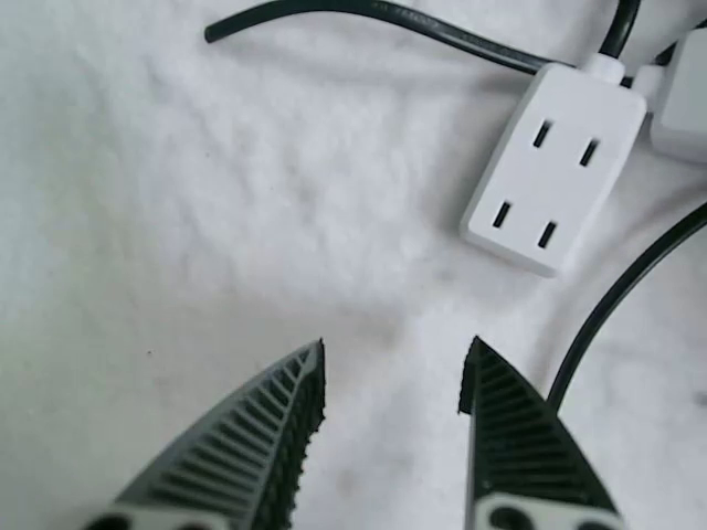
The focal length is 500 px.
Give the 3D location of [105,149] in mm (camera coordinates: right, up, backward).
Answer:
(-81, 38, -163)

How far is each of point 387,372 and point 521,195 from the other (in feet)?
0.21

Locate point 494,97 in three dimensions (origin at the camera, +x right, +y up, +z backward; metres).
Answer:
(0.040, 0.048, -0.144)

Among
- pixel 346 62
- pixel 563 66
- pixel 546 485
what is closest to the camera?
pixel 546 485

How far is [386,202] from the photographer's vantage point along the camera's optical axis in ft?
0.49

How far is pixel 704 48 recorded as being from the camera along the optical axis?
0.12 m

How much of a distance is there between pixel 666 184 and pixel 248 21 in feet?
0.42

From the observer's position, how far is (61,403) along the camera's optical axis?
16.7cm

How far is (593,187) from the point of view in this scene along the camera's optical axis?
0.12 meters

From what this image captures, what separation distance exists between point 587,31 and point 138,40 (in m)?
0.14

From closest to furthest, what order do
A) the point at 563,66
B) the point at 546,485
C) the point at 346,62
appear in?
the point at 546,485, the point at 563,66, the point at 346,62

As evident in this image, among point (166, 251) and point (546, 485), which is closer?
point (546, 485)

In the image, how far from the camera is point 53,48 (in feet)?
0.54

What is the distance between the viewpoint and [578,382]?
0.467 feet

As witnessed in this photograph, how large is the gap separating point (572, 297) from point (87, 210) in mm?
153

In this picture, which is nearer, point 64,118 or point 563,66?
point 563,66

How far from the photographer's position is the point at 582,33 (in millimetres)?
140

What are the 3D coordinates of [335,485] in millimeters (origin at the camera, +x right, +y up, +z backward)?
(-6, -67, -154)

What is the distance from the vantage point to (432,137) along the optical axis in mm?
147

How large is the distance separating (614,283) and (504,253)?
0.105ft

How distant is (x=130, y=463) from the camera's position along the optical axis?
0.16 metres

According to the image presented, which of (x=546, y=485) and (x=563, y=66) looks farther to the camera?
(x=563, y=66)

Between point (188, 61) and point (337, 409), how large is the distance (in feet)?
0.39
